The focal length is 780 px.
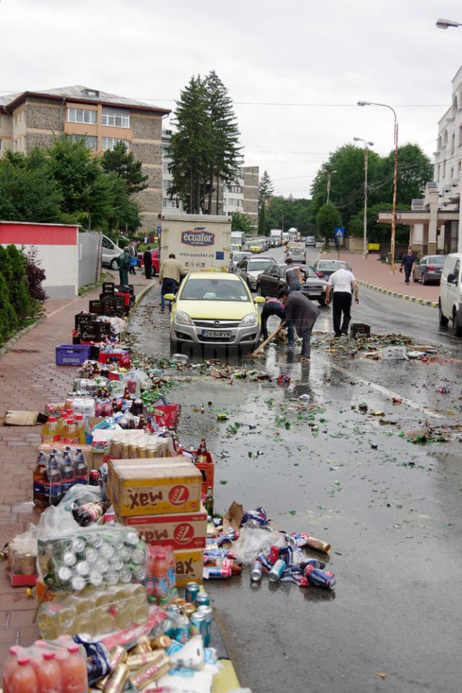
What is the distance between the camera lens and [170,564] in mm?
4445

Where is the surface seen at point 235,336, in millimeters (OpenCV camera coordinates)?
(90, -186, 14812)

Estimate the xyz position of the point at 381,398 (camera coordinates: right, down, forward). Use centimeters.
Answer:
(222, 76, 1145)

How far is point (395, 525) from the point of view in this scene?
617cm

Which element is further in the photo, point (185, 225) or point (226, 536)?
point (185, 225)

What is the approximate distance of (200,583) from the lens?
16.1ft

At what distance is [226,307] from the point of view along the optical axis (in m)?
15.4

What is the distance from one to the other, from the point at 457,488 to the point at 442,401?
13.8ft

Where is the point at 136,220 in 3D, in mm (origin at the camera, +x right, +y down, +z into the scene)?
(-8256, -11040, 67938)

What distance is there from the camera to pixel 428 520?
6301 mm

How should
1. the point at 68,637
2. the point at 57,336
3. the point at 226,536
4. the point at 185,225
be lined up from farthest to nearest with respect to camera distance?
the point at 185,225 → the point at 57,336 → the point at 226,536 → the point at 68,637

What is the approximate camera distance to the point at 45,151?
40094mm

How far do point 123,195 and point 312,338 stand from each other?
1782 inches

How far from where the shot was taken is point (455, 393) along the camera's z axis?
1180 centimetres

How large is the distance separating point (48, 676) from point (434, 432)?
6.83m

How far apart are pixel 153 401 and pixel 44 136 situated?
244ft

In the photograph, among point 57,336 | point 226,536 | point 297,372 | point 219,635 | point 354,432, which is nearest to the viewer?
point 219,635

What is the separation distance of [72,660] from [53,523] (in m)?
1.76

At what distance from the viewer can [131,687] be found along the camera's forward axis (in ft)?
11.6

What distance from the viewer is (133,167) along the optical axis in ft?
255

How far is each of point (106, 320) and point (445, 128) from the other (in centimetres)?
5731

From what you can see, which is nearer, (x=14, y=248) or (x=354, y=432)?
(x=354, y=432)

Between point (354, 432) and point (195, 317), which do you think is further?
point (195, 317)
